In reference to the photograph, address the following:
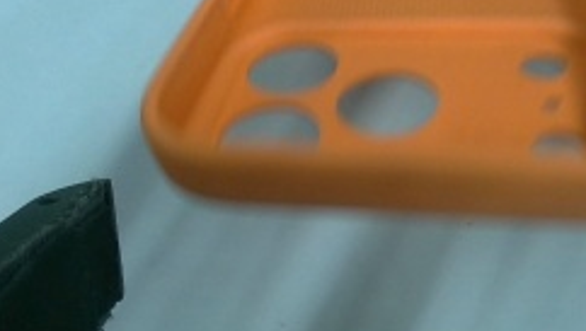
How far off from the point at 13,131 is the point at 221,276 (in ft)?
0.301

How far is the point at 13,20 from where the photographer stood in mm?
209

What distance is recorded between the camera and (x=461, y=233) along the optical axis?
0.180 meters

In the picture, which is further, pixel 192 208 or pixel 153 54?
pixel 153 54

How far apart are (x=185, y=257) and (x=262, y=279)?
27 millimetres

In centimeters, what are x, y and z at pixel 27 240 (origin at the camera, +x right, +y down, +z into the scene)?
(-3.4, 1.0, 6.9)

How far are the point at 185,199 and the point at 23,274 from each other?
0.386ft

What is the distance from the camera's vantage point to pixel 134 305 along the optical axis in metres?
0.170

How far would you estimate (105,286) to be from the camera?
0.085 meters

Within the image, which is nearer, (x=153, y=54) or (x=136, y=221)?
(x=136, y=221)

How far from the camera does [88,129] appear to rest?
19.3cm

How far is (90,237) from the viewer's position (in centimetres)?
8.1

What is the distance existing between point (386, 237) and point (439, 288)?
24 millimetres

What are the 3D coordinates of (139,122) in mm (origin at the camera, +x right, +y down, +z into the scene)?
(-55, -16, 194)

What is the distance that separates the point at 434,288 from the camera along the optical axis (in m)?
0.173

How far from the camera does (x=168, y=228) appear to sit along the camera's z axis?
18.0 cm

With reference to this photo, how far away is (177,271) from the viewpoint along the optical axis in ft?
0.572

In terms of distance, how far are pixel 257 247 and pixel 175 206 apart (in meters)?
0.032

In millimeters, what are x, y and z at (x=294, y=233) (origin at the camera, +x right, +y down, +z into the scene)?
(1, 23, 180)

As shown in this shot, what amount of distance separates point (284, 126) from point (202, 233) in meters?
0.048
